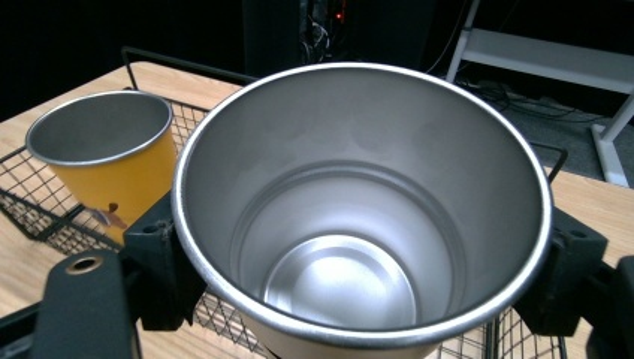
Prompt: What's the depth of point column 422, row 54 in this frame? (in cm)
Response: 141.9 cm

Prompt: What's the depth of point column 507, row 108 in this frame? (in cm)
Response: 169.6 cm

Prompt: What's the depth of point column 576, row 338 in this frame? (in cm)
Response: 22.9 cm

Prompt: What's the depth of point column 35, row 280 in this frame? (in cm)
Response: 25.1 cm

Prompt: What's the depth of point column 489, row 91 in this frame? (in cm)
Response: 182.4 cm

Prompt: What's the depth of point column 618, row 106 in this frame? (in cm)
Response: 169.4 cm

